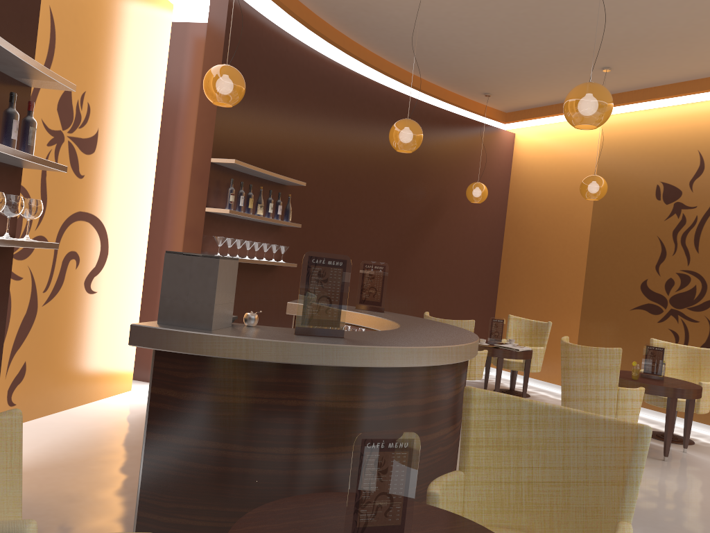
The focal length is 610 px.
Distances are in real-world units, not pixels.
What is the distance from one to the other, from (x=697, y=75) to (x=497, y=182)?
320 cm

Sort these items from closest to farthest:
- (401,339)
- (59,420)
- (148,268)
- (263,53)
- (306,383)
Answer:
(306,383) < (401,339) < (59,420) < (263,53) < (148,268)

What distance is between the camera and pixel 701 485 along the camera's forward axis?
4997 millimetres

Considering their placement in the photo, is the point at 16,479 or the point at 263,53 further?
the point at 263,53

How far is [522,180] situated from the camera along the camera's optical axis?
9.50m

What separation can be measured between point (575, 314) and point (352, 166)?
3.74 m

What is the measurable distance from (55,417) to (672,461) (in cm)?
537

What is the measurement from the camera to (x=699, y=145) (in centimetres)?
736

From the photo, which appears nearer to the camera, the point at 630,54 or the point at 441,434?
the point at 441,434

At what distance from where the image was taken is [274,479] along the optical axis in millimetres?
2797

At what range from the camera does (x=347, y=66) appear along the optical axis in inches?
297

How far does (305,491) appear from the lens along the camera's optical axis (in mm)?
2841

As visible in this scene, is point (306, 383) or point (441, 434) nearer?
point (306, 383)

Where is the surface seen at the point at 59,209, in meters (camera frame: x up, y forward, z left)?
(0.45, 4.80, 2.30)

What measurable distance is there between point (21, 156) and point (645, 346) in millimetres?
5624

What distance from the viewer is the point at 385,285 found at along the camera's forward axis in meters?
5.10

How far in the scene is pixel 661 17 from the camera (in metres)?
5.56

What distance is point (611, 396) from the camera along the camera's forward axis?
17.3ft

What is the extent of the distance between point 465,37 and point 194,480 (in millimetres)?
5420

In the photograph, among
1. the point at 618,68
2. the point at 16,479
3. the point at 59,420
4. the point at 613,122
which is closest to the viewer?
the point at 16,479

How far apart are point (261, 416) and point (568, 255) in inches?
272

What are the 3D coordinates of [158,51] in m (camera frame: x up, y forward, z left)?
(2.05, 5.85, 1.87)

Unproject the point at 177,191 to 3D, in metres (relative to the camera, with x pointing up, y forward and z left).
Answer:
(0.79, 6.43, 1.85)
